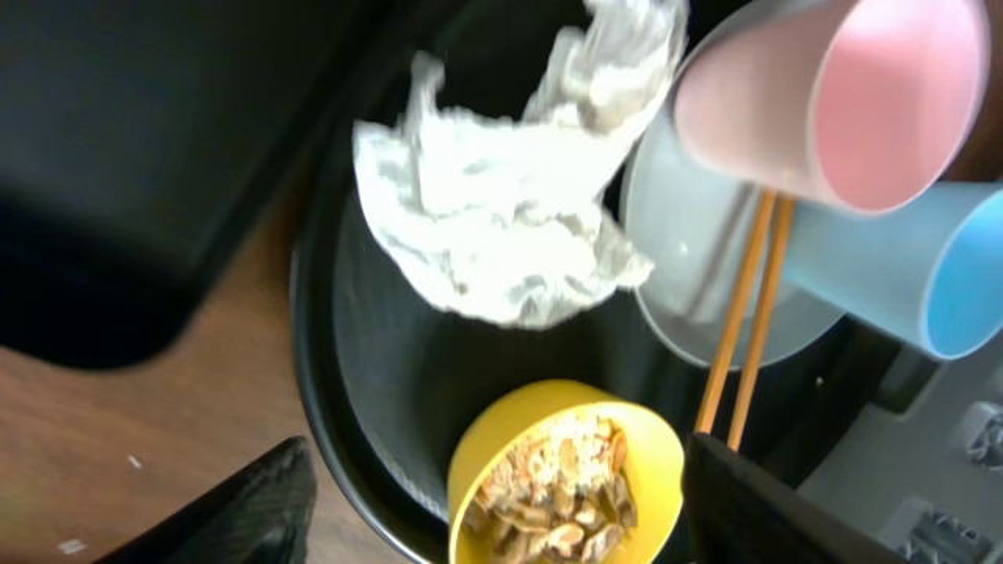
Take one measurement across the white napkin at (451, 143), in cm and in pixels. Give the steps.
Actual span ≈ 10.3 cm
Endpoints: (354, 130), (618, 166)
Apparent span = √((618 - 354)² + (166 - 130)²) = 266 px
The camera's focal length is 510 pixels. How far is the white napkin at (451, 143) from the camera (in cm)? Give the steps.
Distance = focal length × actual span / apparent span = 510 × 10.3 / 266 = 19.7 cm
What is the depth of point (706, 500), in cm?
8.6
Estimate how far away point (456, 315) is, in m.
0.232
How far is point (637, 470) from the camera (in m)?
0.270
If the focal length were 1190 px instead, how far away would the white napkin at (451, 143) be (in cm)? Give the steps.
Distance = focal length × actual span / apparent span = 1190 × 10.3 / 266 = 46.1 cm
